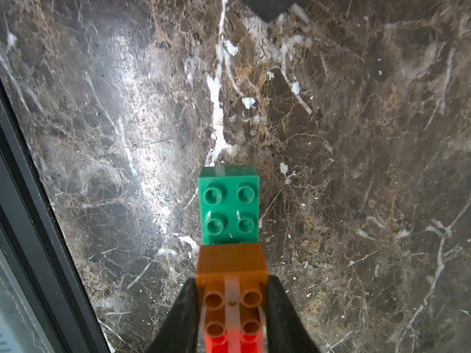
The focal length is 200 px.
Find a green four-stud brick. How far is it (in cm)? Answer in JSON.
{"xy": [228, 208], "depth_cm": 10.0}
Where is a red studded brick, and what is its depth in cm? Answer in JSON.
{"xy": [231, 341], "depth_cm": 9.3}
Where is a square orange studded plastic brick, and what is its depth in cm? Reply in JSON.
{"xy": [231, 266], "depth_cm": 8.9}
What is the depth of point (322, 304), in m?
0.23
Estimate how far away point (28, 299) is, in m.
0.21
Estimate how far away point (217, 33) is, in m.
0.15
